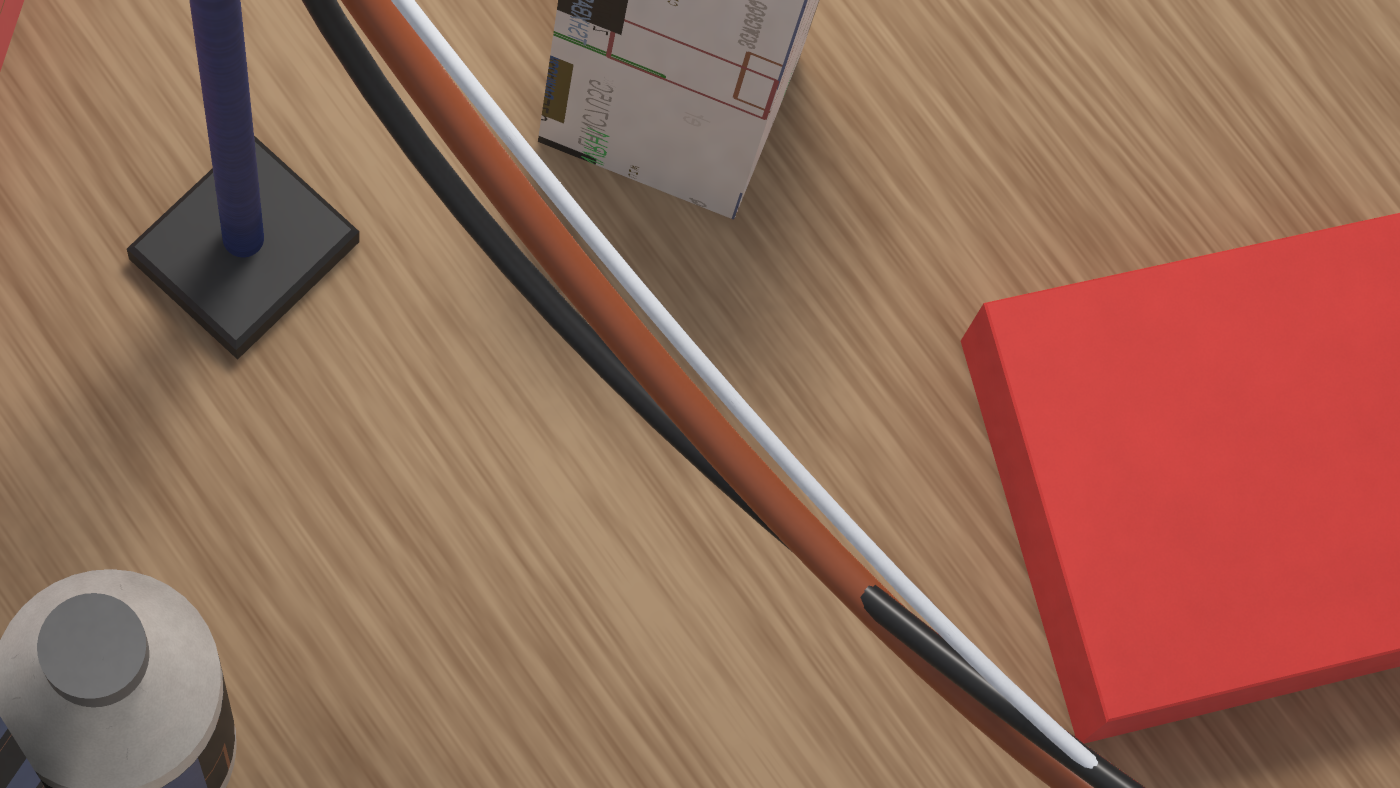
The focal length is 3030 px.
The bottle @ (116, 686) is how far from the camera? Tell me briefly.
Somewhere near 84.3cm.
In this image, is the point at (9, 611) over 60cm away from the camera?
Yes.
If I'm looking through this camera, how far away is the point at (829, 424)? Tell me briefly.
105.5cm or so.
